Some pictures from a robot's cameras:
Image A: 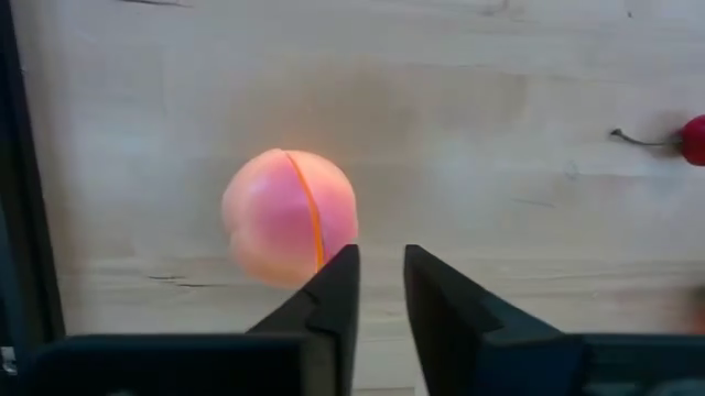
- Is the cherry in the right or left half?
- right
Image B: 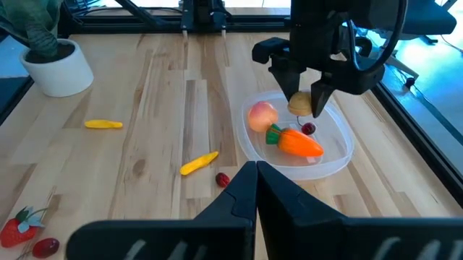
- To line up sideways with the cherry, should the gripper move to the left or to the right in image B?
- left
